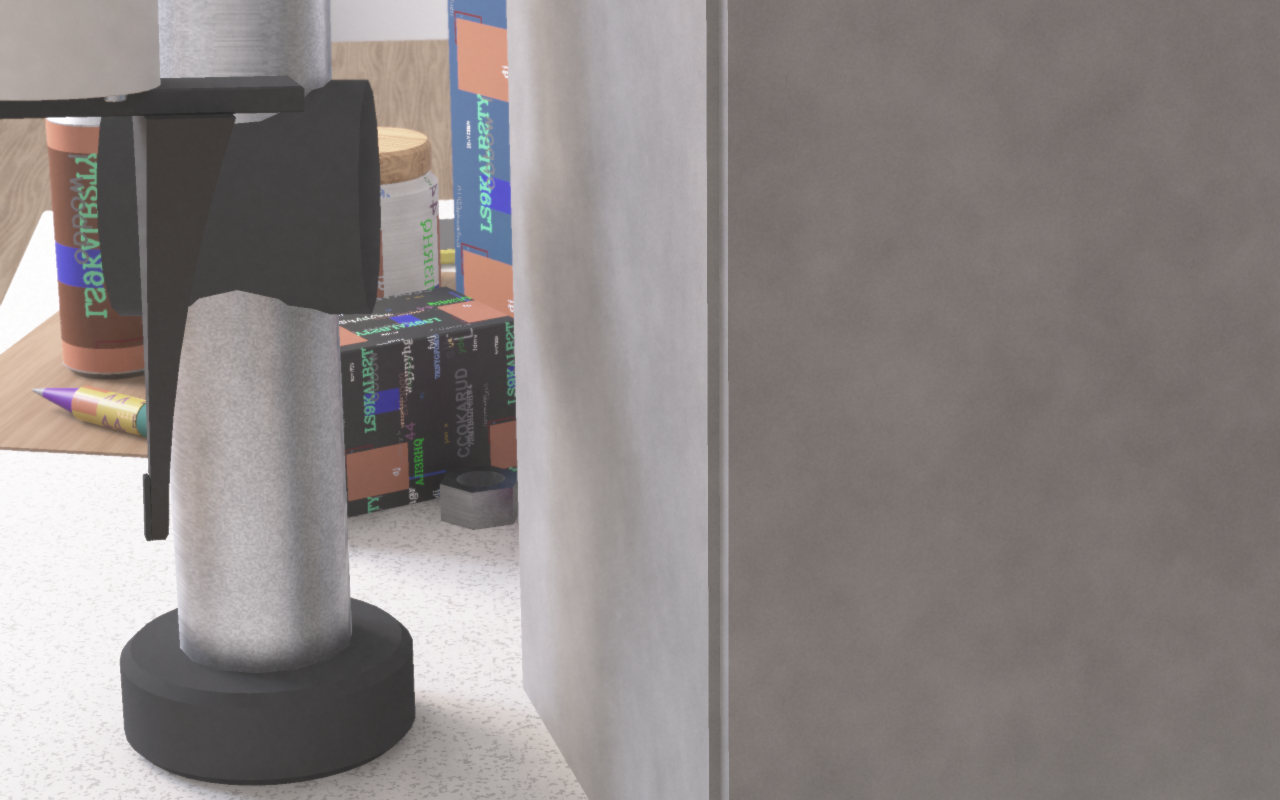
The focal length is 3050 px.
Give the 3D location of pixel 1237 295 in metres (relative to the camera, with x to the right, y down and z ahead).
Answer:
(0.173, -0.030, 0.882)

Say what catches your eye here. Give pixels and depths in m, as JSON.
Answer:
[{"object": "nut", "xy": [479, 497], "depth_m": 1.305}]

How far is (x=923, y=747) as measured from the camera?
899mm

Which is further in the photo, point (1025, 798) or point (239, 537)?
point (239, 537)

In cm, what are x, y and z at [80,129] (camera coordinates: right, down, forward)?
(-27.0, -13.0, 147.2)

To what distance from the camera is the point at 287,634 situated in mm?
1070

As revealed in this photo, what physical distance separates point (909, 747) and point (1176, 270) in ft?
0.52

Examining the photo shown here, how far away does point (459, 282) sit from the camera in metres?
1.60

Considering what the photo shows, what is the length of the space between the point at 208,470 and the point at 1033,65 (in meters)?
0.35

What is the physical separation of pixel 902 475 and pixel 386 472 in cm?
48.9

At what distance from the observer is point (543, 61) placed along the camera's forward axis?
3.341 ft

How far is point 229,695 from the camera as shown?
105.5cm

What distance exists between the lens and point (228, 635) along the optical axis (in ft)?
3.51

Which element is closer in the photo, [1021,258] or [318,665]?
[1021,258]

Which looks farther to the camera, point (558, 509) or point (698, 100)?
point (558, 509)

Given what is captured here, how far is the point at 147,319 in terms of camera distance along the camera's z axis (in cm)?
70.1

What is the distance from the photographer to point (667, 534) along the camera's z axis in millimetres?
915

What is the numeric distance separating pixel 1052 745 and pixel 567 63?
0.27 metres
